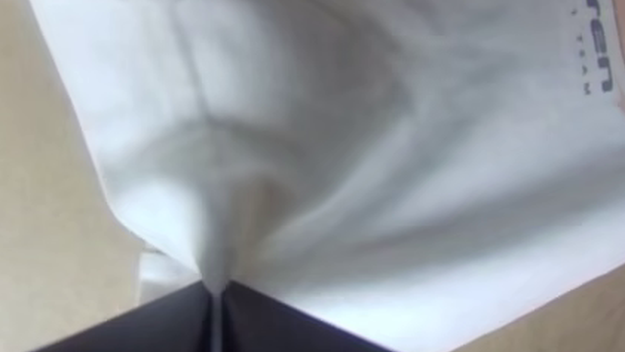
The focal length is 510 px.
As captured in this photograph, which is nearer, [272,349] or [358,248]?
[272,349]

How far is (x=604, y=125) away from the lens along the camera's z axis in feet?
0.540

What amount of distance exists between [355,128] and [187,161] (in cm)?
4.5

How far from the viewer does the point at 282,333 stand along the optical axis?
72 millimetres

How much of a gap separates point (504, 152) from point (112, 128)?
11.4 cm

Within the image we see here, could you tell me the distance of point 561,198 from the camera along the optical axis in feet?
0.522

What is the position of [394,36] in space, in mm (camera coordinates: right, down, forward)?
(23, -38, 137)

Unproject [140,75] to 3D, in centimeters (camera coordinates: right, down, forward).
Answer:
(-4.2, -2.5, 11.9)

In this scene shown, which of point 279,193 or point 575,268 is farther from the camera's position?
point 575,268

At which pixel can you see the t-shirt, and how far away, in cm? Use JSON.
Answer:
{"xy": [457, 196], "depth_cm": 14.8}

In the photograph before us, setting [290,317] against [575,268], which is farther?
[575,268]

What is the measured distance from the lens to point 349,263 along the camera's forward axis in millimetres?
138

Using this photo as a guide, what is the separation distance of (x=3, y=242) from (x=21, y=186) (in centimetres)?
1.6

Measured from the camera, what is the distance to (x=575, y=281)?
169 mm

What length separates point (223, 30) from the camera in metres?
0.122

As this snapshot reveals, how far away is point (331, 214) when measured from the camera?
0.447 feet

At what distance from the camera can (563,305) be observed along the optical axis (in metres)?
0.169

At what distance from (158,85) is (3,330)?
7.7 centimetres
